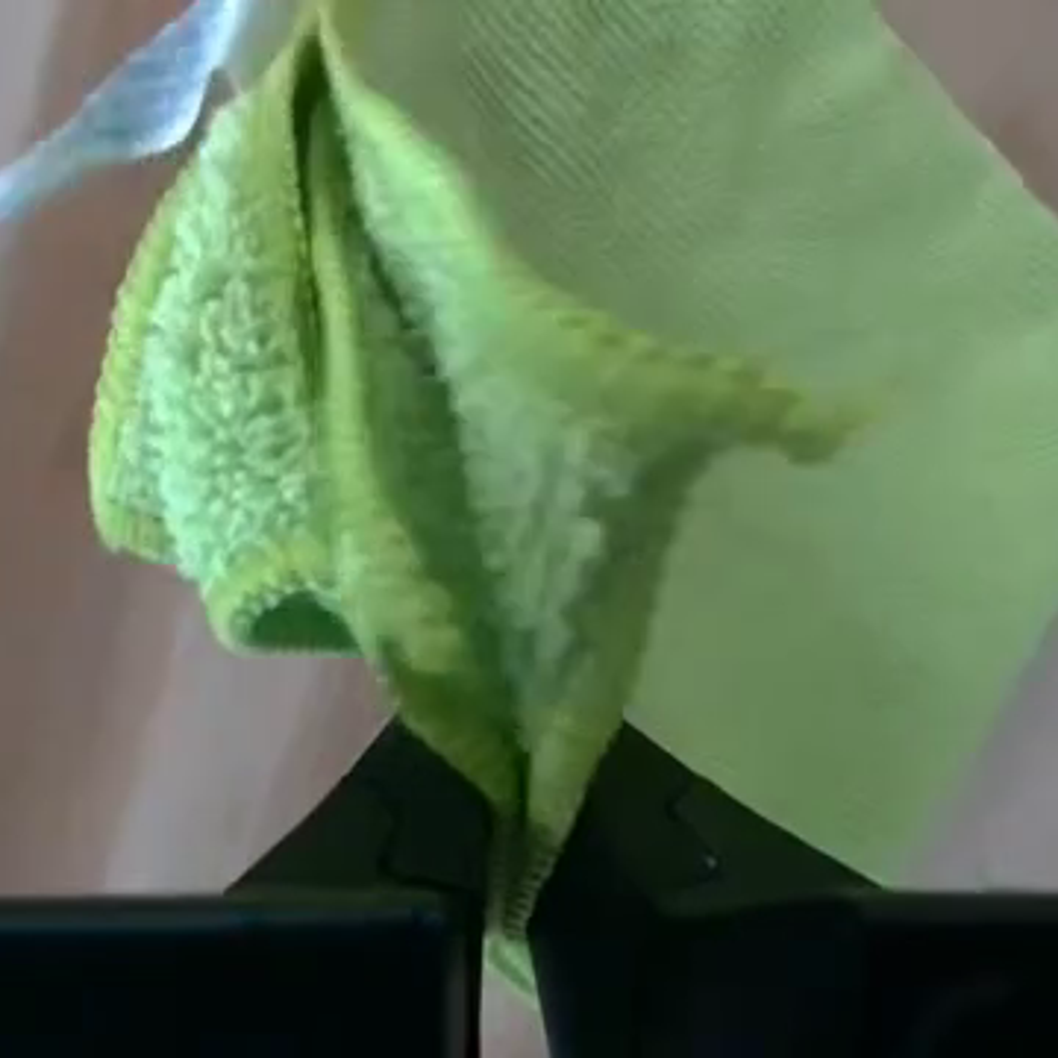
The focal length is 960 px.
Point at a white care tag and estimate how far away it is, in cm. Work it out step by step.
Location: (133, 119)
Edge pixels: (99, 86), (157, 152)
Apparent size = √((157 − 99)² + (152 − 86)²) = 88 px
Real size ≈ 1.3 cm
Depth = focal length × real size / apparent size = 960 × 1.3 / 88 = 14.2 cm
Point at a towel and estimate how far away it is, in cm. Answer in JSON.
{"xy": [577, 351], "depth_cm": 8.4}
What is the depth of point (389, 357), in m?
0.091
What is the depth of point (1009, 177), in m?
0.160
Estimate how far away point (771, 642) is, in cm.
17.6
